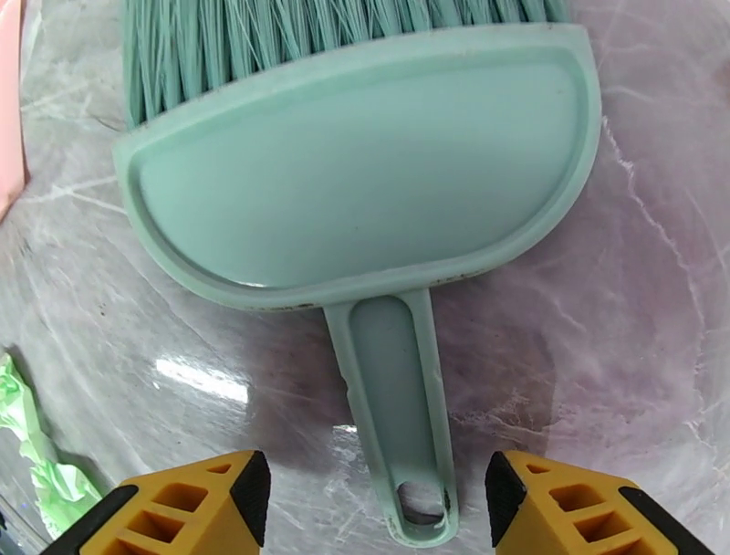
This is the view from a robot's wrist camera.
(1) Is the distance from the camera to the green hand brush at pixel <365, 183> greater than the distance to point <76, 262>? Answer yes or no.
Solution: no
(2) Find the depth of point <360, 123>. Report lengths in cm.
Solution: I'd estimate 7.2 centimetres.
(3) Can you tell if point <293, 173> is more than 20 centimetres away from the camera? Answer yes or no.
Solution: no
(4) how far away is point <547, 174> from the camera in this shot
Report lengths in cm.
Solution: The depth is 7.1 centimetres.
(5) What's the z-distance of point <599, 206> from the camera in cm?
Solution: It's roughly 7.9 centimetres from the lens.
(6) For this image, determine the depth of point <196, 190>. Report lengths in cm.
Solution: Looks like 7.6 centimetres.
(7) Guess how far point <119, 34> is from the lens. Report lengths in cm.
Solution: Close to 8.0 centimetres.
